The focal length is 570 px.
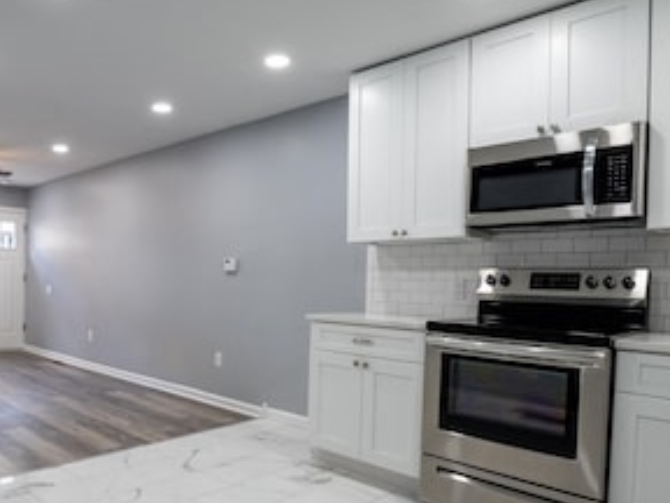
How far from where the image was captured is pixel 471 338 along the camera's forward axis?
3025 mm

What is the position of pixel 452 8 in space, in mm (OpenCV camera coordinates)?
(523, -1194, 3180)

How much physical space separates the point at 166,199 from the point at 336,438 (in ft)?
10.7

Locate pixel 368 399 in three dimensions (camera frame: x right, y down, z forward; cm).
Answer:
(16, 86, 339)

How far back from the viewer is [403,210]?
367cm

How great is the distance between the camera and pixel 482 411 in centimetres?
298

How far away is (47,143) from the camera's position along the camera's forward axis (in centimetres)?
542

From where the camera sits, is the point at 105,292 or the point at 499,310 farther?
the point at 105,292

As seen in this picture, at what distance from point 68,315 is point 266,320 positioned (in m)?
3.60

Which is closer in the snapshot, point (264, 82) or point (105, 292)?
point (264, 82)

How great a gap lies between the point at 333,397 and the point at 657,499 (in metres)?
1.59

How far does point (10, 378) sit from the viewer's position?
566 cm

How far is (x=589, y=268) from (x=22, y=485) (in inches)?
127

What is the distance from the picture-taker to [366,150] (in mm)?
3851

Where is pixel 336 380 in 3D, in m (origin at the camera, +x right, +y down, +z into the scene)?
(-0.03, 0.80, 3.54)

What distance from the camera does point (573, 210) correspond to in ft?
9.99

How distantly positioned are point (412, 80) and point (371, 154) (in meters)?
0.48

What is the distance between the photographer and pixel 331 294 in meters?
4.40

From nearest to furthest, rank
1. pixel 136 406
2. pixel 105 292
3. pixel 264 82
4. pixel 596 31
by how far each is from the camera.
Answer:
pixel 596 31
pixel 264 82
pixel 136 406
pixel 105 292

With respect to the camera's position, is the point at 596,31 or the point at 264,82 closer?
the point at 596,31

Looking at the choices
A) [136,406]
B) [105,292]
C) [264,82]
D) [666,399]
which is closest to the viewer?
[666,399]

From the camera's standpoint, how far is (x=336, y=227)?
4.40 m

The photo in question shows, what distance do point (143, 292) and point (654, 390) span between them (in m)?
4.65
